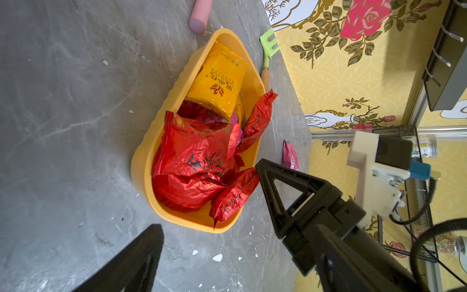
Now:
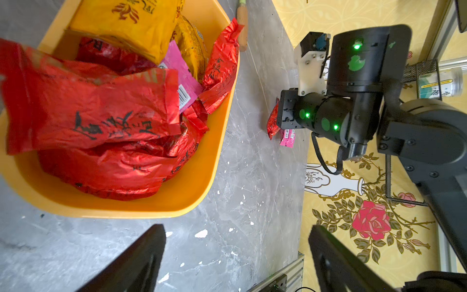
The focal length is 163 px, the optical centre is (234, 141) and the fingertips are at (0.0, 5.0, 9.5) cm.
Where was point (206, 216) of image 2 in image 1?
[223, 241]
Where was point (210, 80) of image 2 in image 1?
[252, 130]
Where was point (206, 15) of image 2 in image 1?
[247, 81]
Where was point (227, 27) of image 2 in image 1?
[266, 93]
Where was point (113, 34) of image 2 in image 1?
[209, 102]
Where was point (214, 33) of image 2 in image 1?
[252, 93]
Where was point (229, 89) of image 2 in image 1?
[260, 135]
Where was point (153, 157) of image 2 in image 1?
[214, 185]
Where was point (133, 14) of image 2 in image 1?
[221, 90]
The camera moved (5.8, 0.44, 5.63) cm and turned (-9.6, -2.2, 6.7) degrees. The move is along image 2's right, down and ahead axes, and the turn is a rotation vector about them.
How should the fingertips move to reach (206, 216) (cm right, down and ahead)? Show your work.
In image 1: (223, 241)
Lens distortion: small
Corrected for the turn = (223, 241) rotated by (9.6, 2.2, -6.7) degrees = (239, 207)
Shift in x = 239 − 206 = 33 px
Pixels from centre = 239 − 234 = 5 px
Depth = (focal length × move right − pixels from centre × move ahead) / shift = (163 × 5.8 − 5 × 5.63) / 33 = (945.4 − 28.15) / 33 = 917.25 / 33 = 27.8 cm
Right of the camera ≈ -4.7 cm
Down from the camera ≈ 12.0 cm
From the fingertips = (right, down, depth) − fingertips = (-4.7, 12.0, 27.8) − (0.0, 5.0, 9.5) = (-4.7, 7.0, 18.3) cm
Is that point where the fingertips would close? no
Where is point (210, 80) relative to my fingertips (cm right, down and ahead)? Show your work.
In image 1: (252, 130)
Lens distortion: small
Corrected for the turn = (252, 130) rotated by (9.6, 2.2, -6.7) degrees = (256, 99)
Shift in x = 256 − 210 = 46 px
Pixels from centre = 256 − 234 = 22 px
Depth = (focal length × move right − pixels from centre × move ahead) / shift = (163 × 5.8 − 22 × 5.63) / 46 = (945.4 − 123.86) / 46 = 821.54 / 46 = 17.9 cm
Right of the camera ≈ -2.6 cm
Down from the camera ≈ -6.3 cm
From the fingertips = (right, down, depth) − fingertips = (-2.6, -6.3, 17.9) − (0.0, 5.0, 9.5) = (-2.6, -11.3, 8.4) cm
Is that point where the fingertips would close? no
